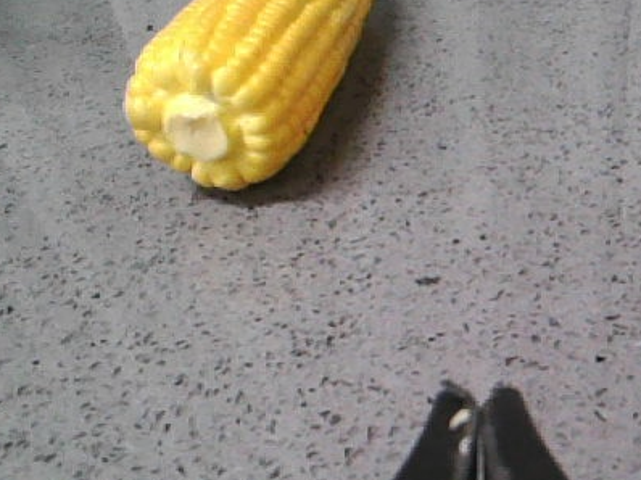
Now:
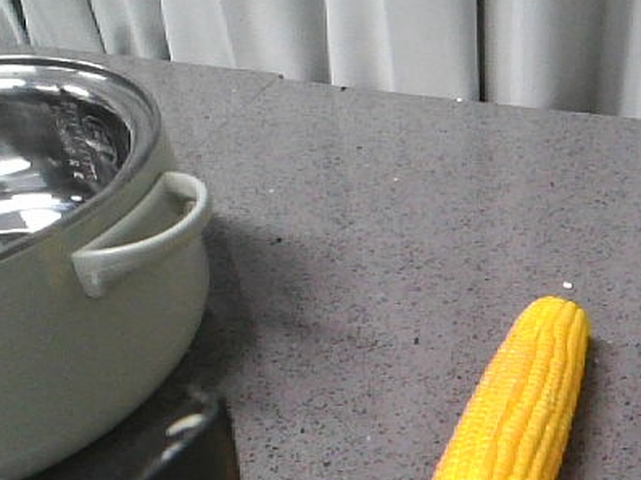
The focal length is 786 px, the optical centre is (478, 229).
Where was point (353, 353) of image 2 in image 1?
[56, 49]
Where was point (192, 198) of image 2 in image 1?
out of view
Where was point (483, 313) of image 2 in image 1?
out of view
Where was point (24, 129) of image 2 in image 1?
out of view
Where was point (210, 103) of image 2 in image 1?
out of view
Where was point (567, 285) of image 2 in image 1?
out of view
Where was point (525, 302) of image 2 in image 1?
out of view
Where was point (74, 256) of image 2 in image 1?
out of view
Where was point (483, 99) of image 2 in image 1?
out of view
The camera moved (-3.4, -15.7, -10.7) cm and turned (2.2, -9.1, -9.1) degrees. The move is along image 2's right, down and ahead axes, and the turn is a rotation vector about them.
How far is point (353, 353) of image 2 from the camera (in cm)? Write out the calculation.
In image 1: (56, 49)
Lens distortion: small
With the camera's turn undone = (56, 49) rotated by (-2.2, 9.1, 9.1) degrees = (236, 41)
Shift in y = 41 - 353 = -312 px
Pixels from centre = 41 - 229 = -188 px
Depth = (focal length * move down - pixels from centre * move ahead) / shift = (786 * (-15.7) - (-188) * (-10.7)) / (-312) = (-12340.2 - 2011.6) / (-312) = -14351.8 / (-312) = 46.0 cm
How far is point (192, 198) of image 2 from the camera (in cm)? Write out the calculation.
In image 1: out of view, so can't triangulate
Estimated depth ~ 38.9 cm
